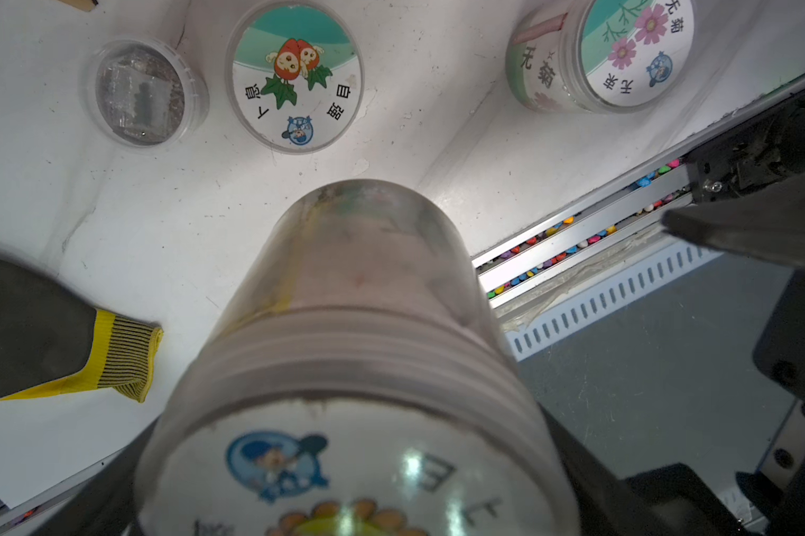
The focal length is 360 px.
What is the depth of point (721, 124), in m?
0.340
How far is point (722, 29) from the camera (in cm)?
31.6
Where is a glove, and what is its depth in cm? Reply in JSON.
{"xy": [17, 342], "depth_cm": 30.7}
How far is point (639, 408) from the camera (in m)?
0.418
